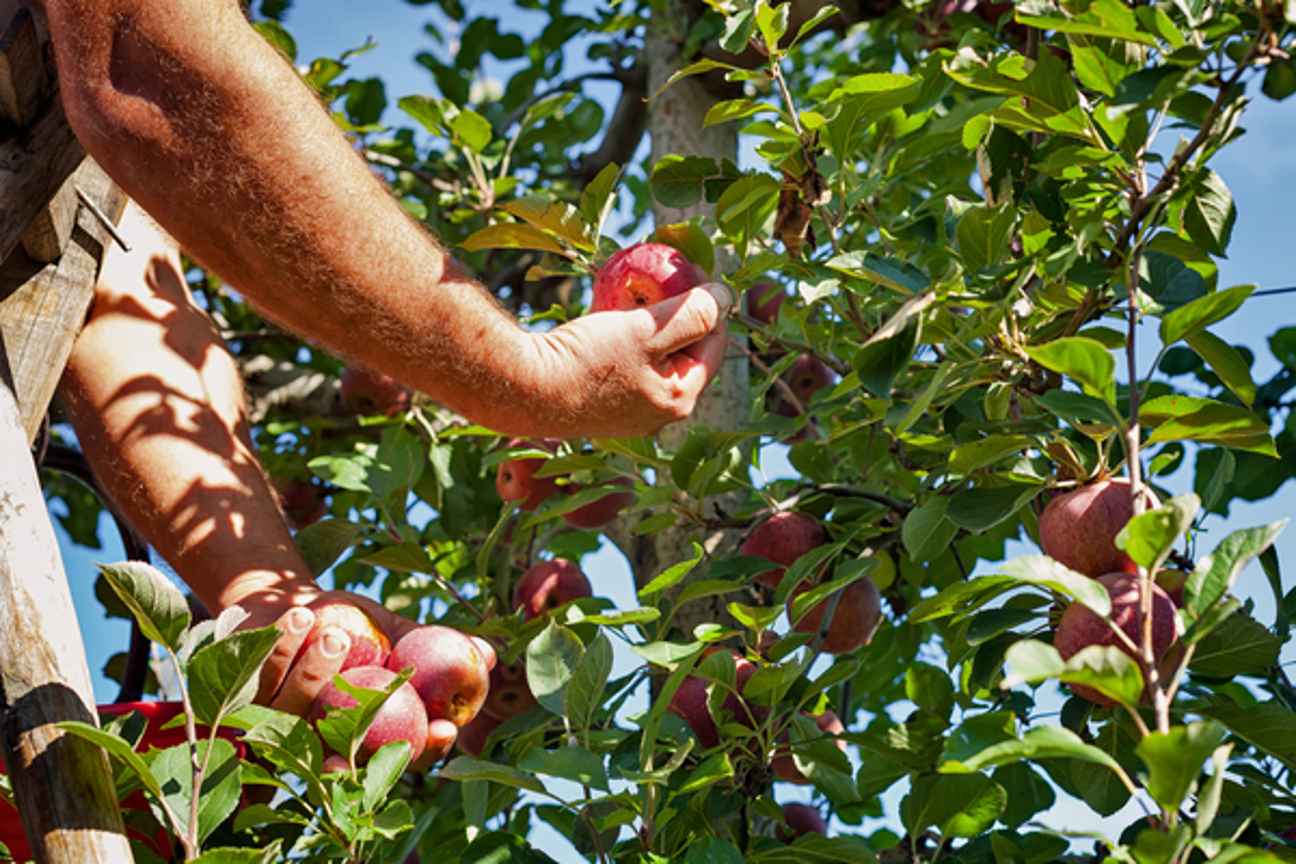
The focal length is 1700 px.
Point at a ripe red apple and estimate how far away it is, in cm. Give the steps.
Pixel: (1126, 621)
Edges: (1057, 649), (1173, 605)
Apparent size = √((1173 - 1057)² + (649 - 605)²) = 124 px
Physical size ≈ 7.2 cm
Distance = focal length · physical size / apparent size = 1700 · 7.2 / 124 = 98.7 cm
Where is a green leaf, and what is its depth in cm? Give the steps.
Pixel: (1206, 424)
Edges: (1141, 411), (1273, 439)
Apparent size = √((1273 - 1141)² + (439 - 411)²) = 135 px
Physical size ≈ 8.0 cm
Distance = focal length · physical size / apparent size = 1700 · 8.0 / 135 = 100.7 cm
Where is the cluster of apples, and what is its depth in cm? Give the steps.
Pixel: (1111, 567)
Edges: (1083, 487), (1111, 705)
Apparent size = √((1111 - 1083)² + (705 - 487)²) = 220 px
Physical size ≈ 13.4 cm
Distance = focal length · physical size / apparent size = 1700 · 13.4 / 220 = 103.5 cm
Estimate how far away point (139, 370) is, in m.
1.365
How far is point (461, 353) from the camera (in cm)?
111.9
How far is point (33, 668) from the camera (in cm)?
94.2
